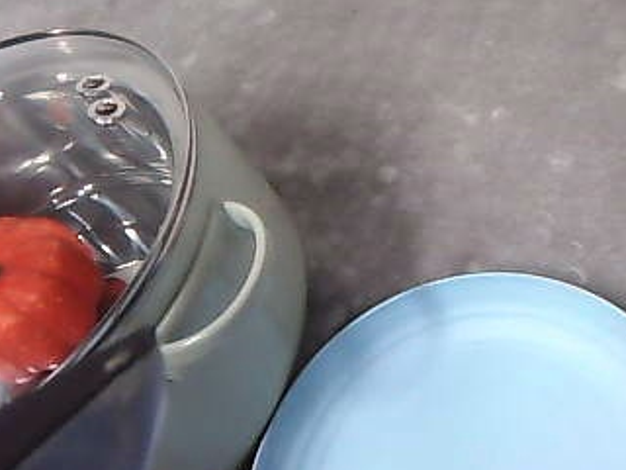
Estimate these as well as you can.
- If columns are counted from the image's right edge, is the pumpkin's column number minus the steamer's negative or positive?
1) negative 2) positive
- 2)
- Suppose the pumpkin and the steamer trade spots. Would the pumpkin then be the one farther left in the image?
1) no 2) yes
- 1)
- To group a napkin with the blue plate located at (480, 465), which side of the photo, left or right, should it be placed on?
1) left 2) right
- 2)
